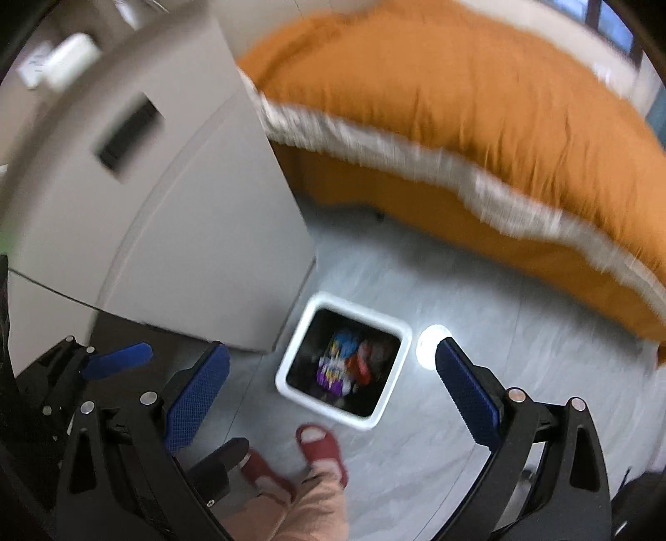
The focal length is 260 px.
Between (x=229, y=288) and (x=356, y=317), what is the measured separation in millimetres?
236

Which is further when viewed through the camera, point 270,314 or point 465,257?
point 465,257

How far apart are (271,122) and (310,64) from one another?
0.563ft

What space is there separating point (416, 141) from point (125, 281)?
494 millimetres

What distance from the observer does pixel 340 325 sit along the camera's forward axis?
26.78 inches

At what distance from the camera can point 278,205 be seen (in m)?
0.468

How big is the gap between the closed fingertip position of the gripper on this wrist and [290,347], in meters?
0.361

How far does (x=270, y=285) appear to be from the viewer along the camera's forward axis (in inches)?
21.63

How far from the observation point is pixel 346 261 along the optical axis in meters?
0.834

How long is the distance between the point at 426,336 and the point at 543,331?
45.0cm

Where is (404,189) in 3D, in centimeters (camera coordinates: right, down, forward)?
(17.0, -19.9, 56.1)

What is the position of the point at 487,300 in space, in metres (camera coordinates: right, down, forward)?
(0.500, 0.087, 0.714)

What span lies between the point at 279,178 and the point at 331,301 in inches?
9.86

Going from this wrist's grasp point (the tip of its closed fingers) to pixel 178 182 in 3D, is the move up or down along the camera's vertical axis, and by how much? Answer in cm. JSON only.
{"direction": "up", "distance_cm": 14.1}

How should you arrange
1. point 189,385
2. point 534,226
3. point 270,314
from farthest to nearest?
point 270,314 → point 534,226 → point 189,385

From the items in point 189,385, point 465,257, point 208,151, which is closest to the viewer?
point 189,385

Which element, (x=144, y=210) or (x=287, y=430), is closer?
(x=144, y=210)

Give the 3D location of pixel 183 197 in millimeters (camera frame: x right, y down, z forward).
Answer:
(-176, -91, 255)

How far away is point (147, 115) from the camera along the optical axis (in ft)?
0.530

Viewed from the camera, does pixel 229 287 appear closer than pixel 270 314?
Yes

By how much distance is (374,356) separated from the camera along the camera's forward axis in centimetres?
63.7

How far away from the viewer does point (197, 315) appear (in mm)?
345

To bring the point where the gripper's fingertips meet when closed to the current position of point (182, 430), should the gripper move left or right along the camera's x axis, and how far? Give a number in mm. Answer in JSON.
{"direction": "left", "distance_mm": 51}

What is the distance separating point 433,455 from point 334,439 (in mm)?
309

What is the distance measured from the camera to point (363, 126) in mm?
428

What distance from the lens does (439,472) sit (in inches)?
21.70

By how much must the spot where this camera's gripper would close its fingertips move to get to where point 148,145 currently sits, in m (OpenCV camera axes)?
(-0.184, -0.164, 0.051)
